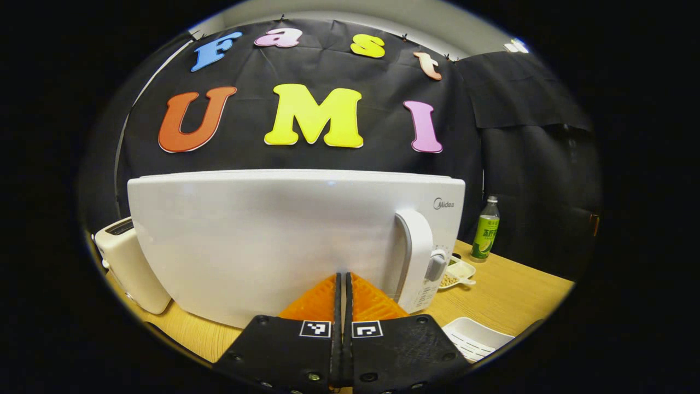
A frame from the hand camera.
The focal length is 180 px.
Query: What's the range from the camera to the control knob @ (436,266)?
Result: Depth: 0.16 m.
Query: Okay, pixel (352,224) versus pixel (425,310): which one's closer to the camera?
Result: It looks like pixel (352,224) is nearer.
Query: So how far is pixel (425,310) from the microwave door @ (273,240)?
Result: About 0.26 m apart.
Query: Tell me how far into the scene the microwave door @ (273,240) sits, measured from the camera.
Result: Depth: 0.12 m.
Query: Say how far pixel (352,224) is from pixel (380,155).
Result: 0.49 m or so.
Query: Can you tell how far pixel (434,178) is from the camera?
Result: Its depth is about 0.15 m.
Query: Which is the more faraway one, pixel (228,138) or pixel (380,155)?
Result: Pixel (380,155).
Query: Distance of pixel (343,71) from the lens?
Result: Roughly 0.51 m from the viewpoint.
